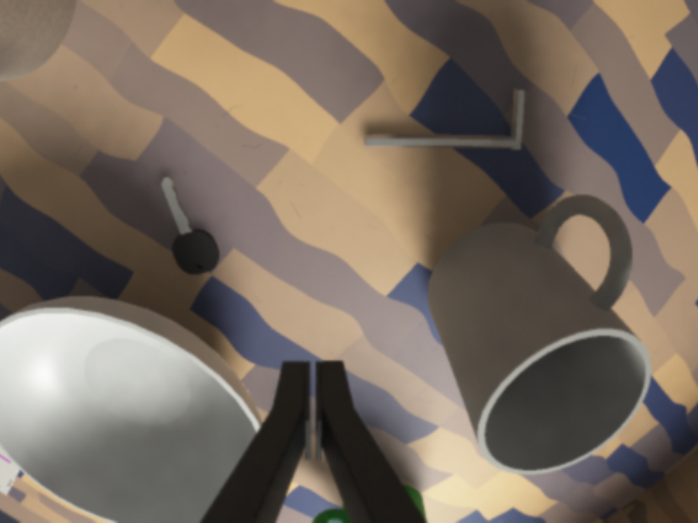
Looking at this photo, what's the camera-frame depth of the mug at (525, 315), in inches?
Roughly 7.1 in from the viewpoint.
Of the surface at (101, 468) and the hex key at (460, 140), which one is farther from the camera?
The surface at (101, 468).
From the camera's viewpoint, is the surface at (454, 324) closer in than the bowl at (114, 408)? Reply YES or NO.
YES
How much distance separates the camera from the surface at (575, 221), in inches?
I'd say 10.1 in.
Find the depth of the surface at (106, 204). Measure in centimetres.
That's 23.5 cm.
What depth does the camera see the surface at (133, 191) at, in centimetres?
23.3 cm, roughly.
